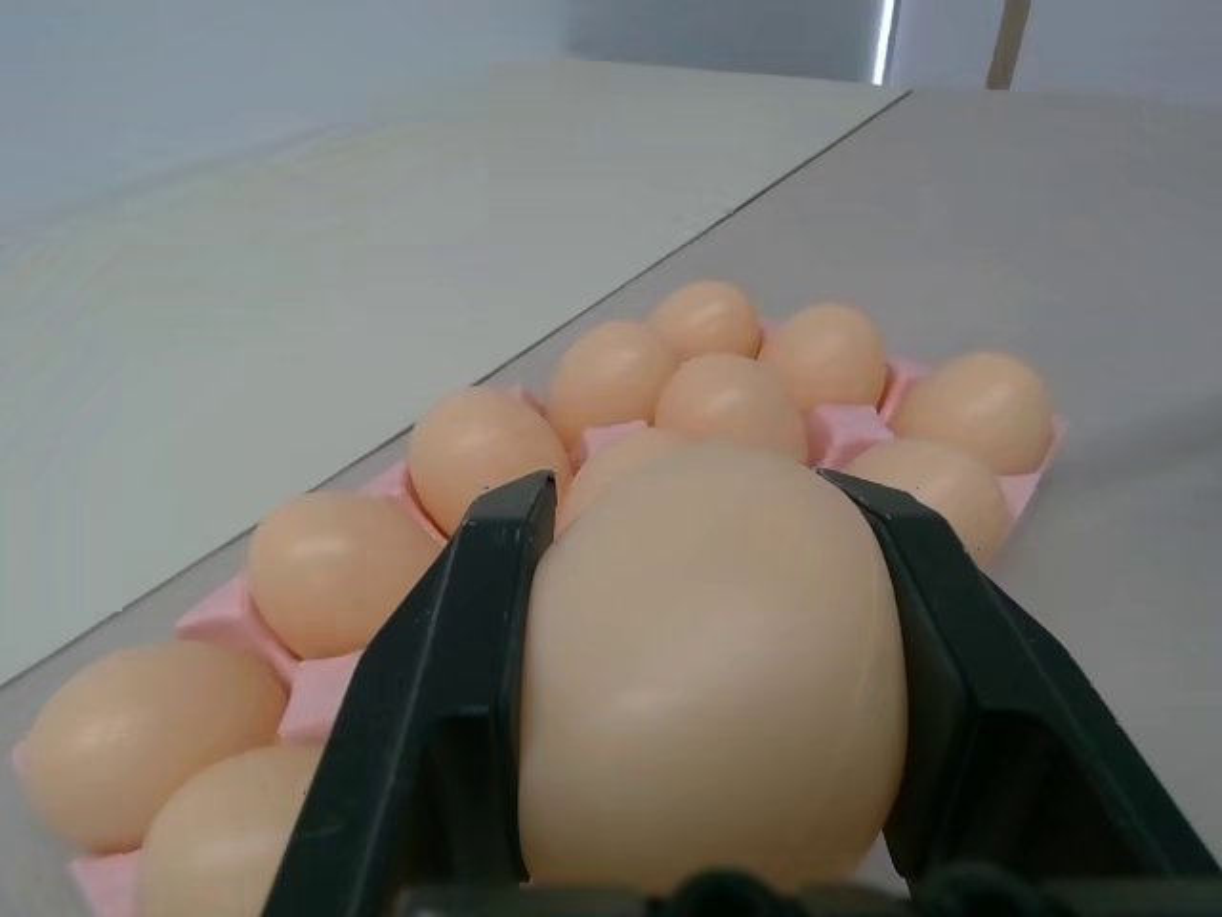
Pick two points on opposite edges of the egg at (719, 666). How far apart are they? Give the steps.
True size ≈ 3.3 cm
Endpoints: (527, 666), (904, 666)
Apparent size = 904 − 527 = 377 px
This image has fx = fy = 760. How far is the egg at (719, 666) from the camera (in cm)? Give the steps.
Distance from the camera = focal length × true size ÷ apparent size = 760 × 3.3 ÷ 377 = 6.7 cm
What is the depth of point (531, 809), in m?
0.06
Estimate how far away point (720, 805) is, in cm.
6.1
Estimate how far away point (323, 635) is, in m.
0.16
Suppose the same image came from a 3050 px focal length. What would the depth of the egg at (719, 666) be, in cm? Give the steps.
Distance from the camera = focal length × true size ÷ apparent size = 3050 × 3.3 ÷ 377 = 26.7 cm
